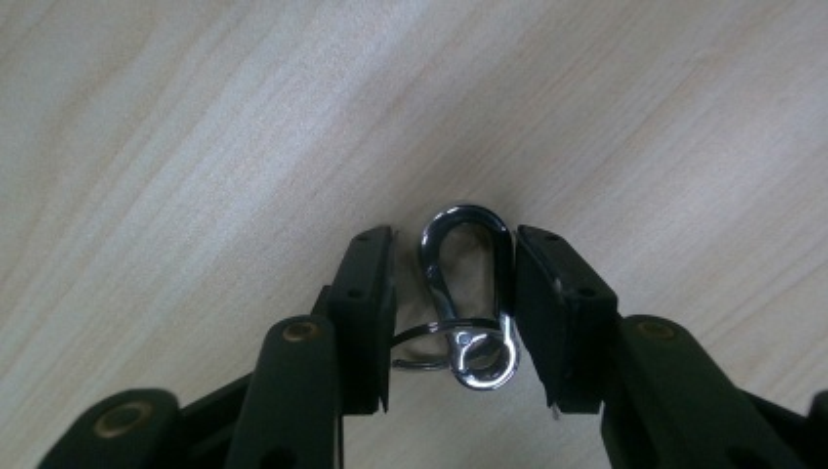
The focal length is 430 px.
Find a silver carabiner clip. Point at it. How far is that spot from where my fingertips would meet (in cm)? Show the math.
Where the fingertips would meet: pixel (450, 262), depth ~ 11.4 cm
Silver carabiner clip: pixel (481, 337), depth ~ 9.5 cm
Ahead = object depth - fingertip depth = 9.5 - 11.4 = -1.9 cm
Right of the fingertips ~ 0.6 cm
Down from the fingertips ~ 1.6 cm
Total distance = sqrt(ahead**2 + right**2 + down**2) = sqrt((-1.9)**2 + 0.6**2 + 1.6**2) = 2.6 cm
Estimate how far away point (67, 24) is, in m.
0.091
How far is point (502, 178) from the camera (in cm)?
10.5
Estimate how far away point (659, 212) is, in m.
0.109
